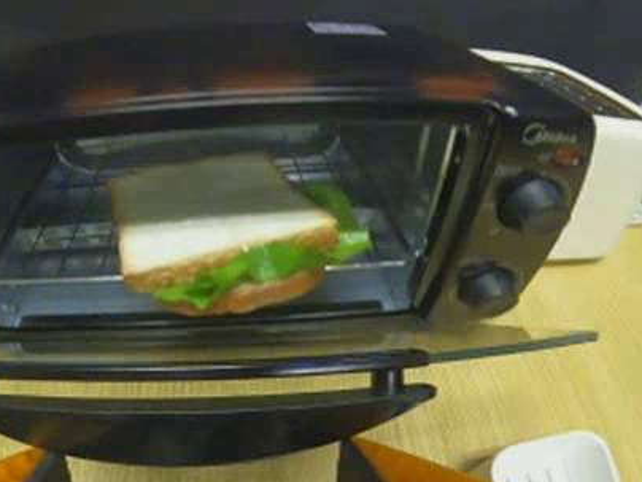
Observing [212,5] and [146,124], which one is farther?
[212,5]

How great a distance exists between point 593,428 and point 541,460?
0.101 metres

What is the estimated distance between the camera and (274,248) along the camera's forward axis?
10.06 inches

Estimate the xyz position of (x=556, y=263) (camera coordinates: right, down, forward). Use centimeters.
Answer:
(21.0, 1.8, 42.6)

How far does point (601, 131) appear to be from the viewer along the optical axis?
1.082ft

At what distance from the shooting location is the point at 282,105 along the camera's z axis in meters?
0.208

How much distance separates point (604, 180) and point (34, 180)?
441mm

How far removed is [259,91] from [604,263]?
1.240 feet

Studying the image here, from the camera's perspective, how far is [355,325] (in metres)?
0.317

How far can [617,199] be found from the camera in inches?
14.52

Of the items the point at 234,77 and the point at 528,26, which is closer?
the point at 234,77

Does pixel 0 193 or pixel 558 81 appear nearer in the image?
pixel 0 193

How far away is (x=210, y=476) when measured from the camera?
255 millimetres

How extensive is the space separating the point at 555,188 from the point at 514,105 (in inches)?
2.08

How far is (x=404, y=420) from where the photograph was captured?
29.7 cm

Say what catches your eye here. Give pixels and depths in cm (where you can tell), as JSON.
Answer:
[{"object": "white appliance", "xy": [609, 167], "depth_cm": 34.4}, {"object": "black toaster oven", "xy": [537, 143], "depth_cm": 22.4}, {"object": "sandwich", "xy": [228, 231]}, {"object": "white tray", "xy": [558, 470], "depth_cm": 23.0}]

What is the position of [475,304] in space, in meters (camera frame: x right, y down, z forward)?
(0.094, 0.041, 0.300)

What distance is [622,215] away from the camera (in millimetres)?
384
